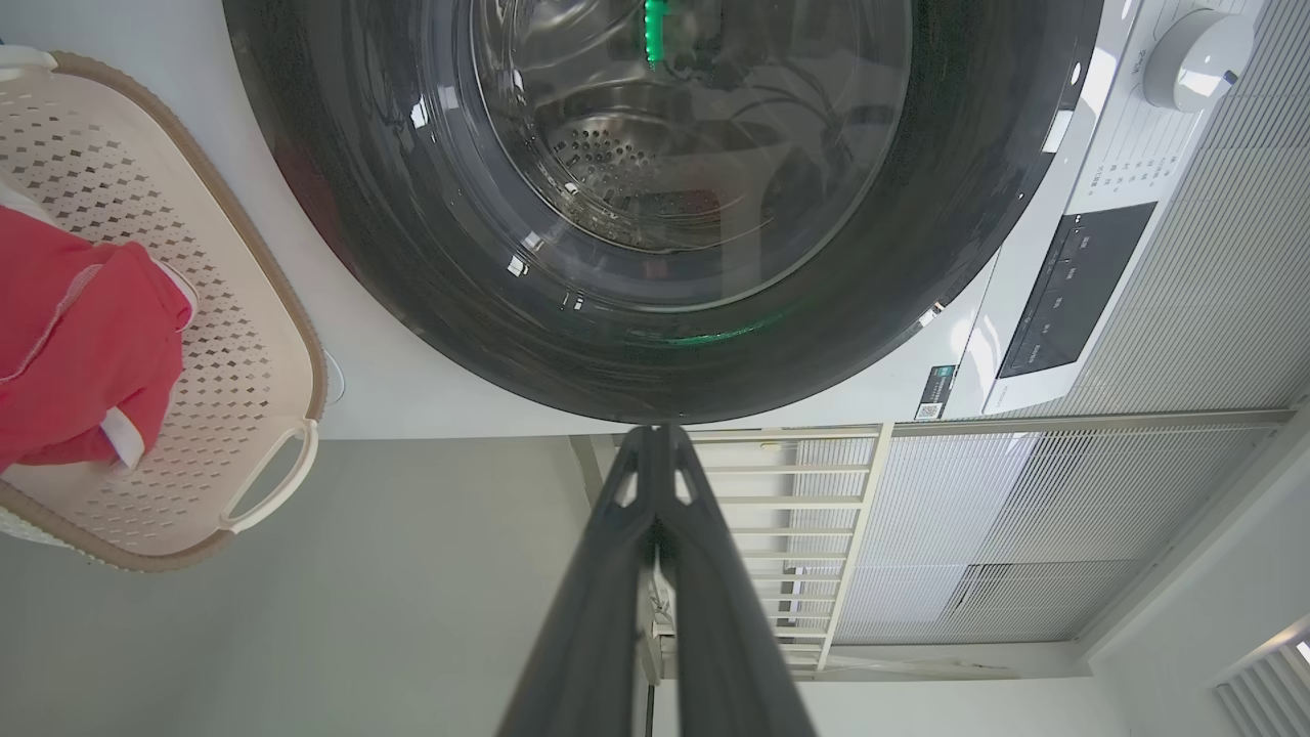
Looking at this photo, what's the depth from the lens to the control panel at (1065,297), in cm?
It's 36.5 centimetres away.
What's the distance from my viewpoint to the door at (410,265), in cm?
It's about 37.2 centimetres away.
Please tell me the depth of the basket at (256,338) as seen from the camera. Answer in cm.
Maybe 42.9 centimetres.
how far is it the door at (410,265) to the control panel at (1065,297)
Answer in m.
My estimate is 0.490 metres.
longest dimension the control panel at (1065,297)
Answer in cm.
Maybe 13.1 centimetres.
